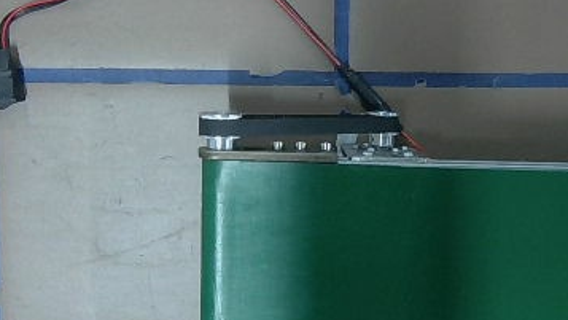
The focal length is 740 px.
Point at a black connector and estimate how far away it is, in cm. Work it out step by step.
Pixel: (3, 77)
Opposite edges: (0, 48), (8, 106)
Apparent span = √((8 − 0)² + (106 − 48)²) = 59 px
Real span ≈ 3.8 cm
Distance = focal length × real span ÷ apparent span = 740 × 3.8 ÷ 59 = 47.7 cm
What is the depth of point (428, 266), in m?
0.438
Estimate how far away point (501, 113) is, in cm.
50.3
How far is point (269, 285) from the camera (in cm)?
43.7
